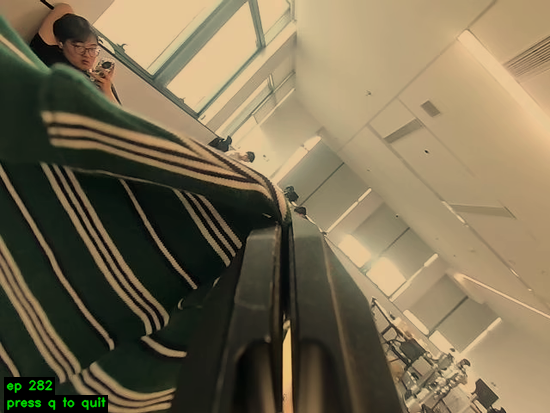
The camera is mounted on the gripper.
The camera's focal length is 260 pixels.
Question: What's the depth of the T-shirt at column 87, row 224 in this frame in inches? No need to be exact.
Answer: Approximately 5 inches

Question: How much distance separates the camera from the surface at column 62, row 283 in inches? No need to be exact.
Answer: Approximately 5 inches

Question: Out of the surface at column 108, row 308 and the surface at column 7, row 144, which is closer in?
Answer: The surface at column 7, row 144

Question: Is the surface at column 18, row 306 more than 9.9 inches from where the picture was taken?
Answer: Nope

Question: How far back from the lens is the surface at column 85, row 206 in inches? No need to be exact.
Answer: Approximately 5 inches

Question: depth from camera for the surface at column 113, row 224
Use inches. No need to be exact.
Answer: Approximately 5 inches

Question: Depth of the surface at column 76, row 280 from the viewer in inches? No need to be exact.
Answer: Approximately 5 inches

